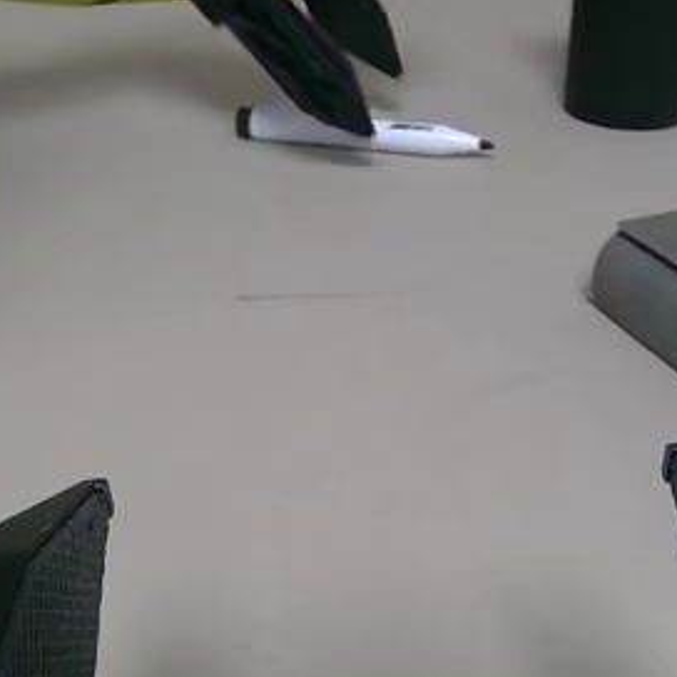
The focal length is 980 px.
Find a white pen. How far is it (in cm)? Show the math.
Pixel: (272, 125)
Opposite edges: (237, 119), (494, 144)
Span in the image = sqrt((494 - 237)^2 + (144 - 119)^2) = 258 px
Actual span: about 11.3 cm
Distance = focal length * actual span / span in the image = 980 * 11.3 / 258 = 42.9 cm
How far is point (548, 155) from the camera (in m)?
0.42
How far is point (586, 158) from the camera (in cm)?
42.3
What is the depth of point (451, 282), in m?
0.33
